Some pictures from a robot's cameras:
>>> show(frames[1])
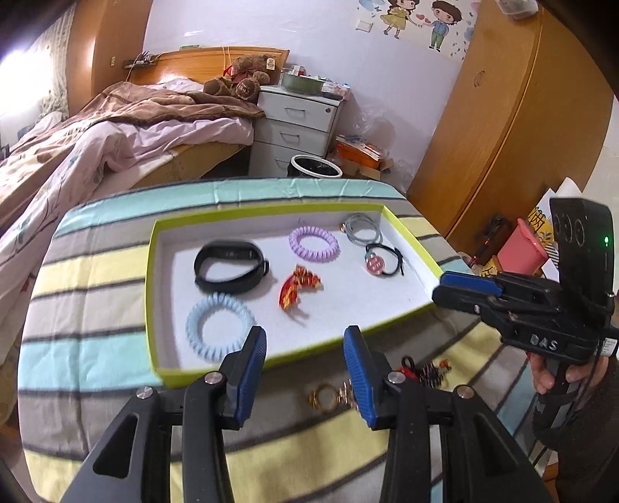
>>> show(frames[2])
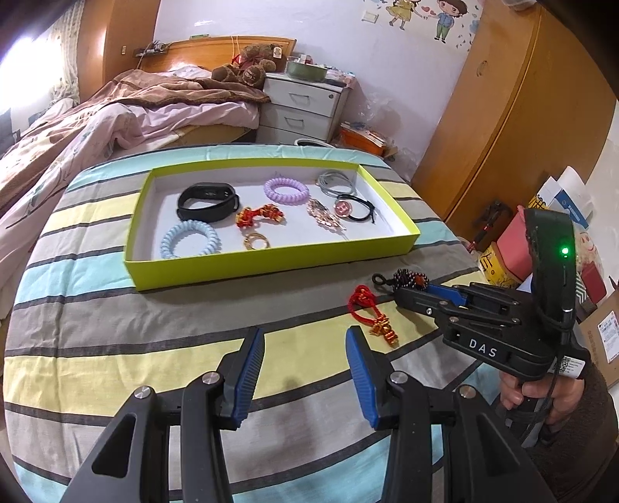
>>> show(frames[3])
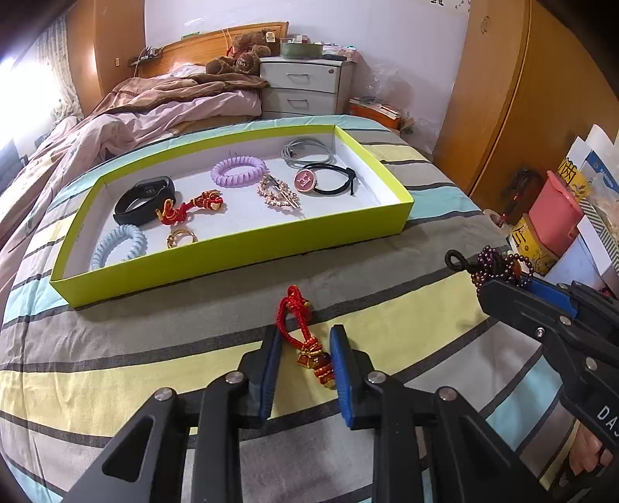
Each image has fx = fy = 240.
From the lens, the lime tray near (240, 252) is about fourteen centimetres away.
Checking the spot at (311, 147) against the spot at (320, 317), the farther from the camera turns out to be the spot at (311, 147).
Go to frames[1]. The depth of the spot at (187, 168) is seventy-four centimetres.
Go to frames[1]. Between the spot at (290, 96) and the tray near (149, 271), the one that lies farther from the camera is the spot at (290, 96).
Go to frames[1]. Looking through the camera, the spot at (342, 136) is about one hundred thirty-one centimetres away.
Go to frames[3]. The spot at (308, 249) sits sixteen centimetres from the camera.
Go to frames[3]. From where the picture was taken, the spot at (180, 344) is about twelve centimetres away.
